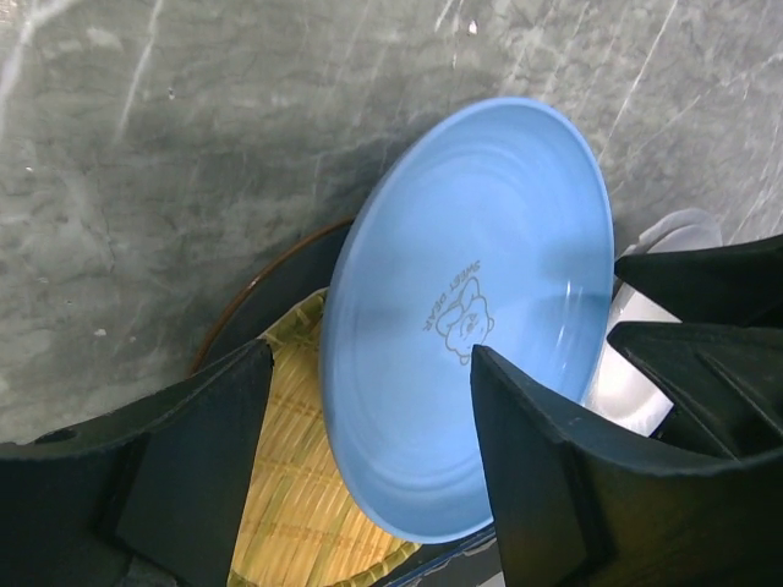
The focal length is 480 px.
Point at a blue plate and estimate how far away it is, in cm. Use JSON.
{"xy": [480, 243], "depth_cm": 22.7}
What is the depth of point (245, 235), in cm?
19.4
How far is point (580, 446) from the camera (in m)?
0.072
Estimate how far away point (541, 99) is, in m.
0.268
